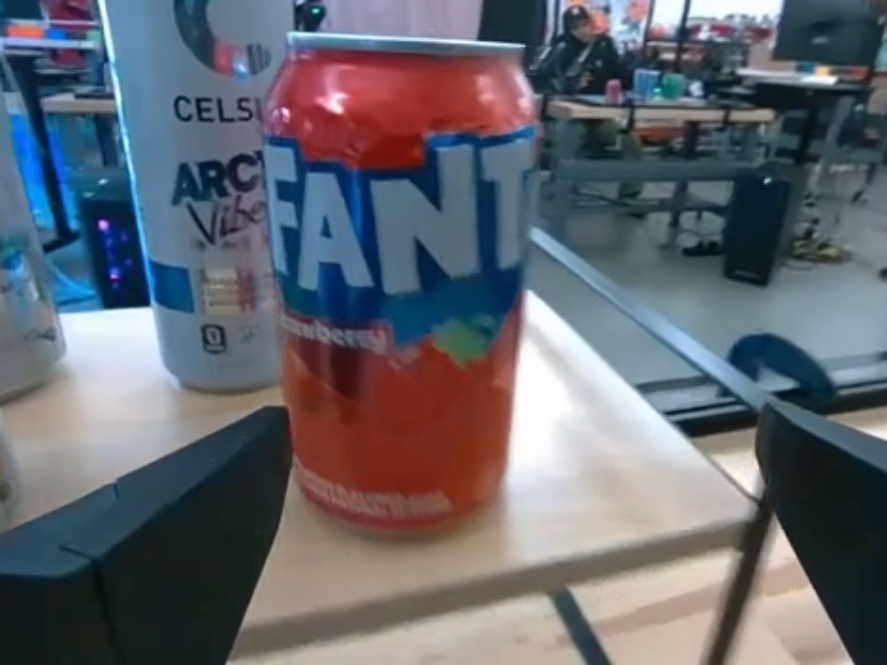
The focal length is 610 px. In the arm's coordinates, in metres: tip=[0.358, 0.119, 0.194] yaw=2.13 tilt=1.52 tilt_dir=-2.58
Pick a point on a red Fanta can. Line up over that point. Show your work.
Red Fanta can: at (405, 277)
Going straight down, the gripper lands at: (491, 663)
Error right in the picture ≈ -0.025 m
Error up in the picture ≈ 0.028 m
Picture right, in the arm's axes = (cos(yaw), sin(yaw)) = (cos(2.13), sin(2.13)) = (-0.531, 0.848)
Picture up, in the arm's axes = (-sin(yaw), cos(yaw)) = (-0.848, -0.531)
Move = error right × picture right + error up × picture up = -0.025 × (-0.531, 0.848) + 0.028 × (-0.848, -0.531) = (-0.010, -0.036) m
Goal = tip + move = (0.358, 0.119) + (-0.010, -0.036) = (0.348, 0.083) m
Distance to move = √((-0.010)² + (-0.036)²) = 0.037 m
Lined up before the move (within 0.02 m)? 0.037 ≥ 0.02, so no
